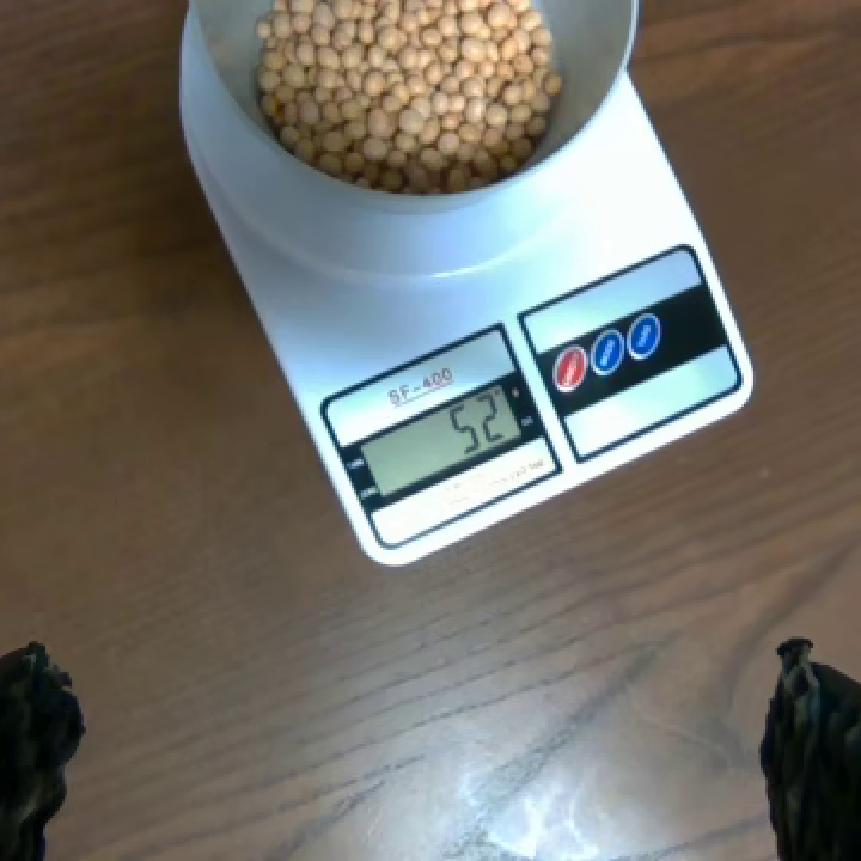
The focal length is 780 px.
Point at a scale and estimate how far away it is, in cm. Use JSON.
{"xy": [503, 333], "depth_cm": 26.4}
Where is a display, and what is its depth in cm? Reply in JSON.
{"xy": [465, 429], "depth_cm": 26.3}
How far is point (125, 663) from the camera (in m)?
0.27
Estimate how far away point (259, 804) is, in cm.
26.6
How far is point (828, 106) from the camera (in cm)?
30.2
